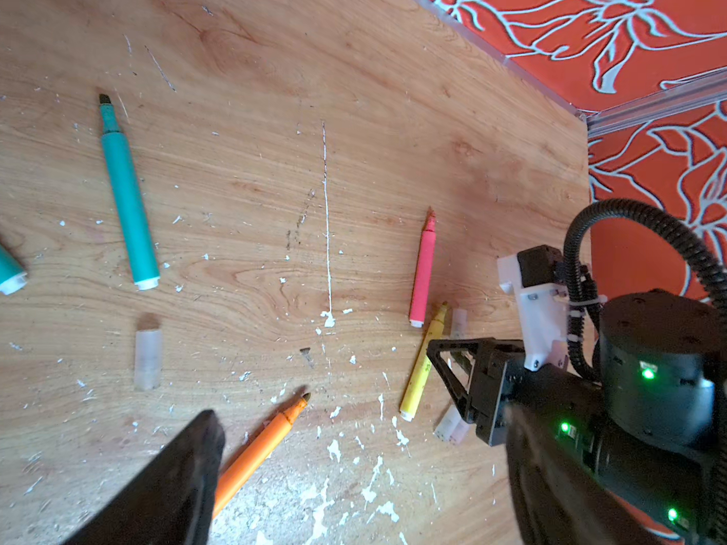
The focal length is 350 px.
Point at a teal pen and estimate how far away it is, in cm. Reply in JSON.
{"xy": [126, 188], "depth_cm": 22.8}
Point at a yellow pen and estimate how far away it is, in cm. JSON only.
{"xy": [413, 404], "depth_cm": 35.6}
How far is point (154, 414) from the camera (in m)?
0.237
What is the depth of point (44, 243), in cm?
21.2
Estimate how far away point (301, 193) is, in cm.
31.5
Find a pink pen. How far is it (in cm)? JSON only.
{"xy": [427, 246], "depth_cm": 38.5}
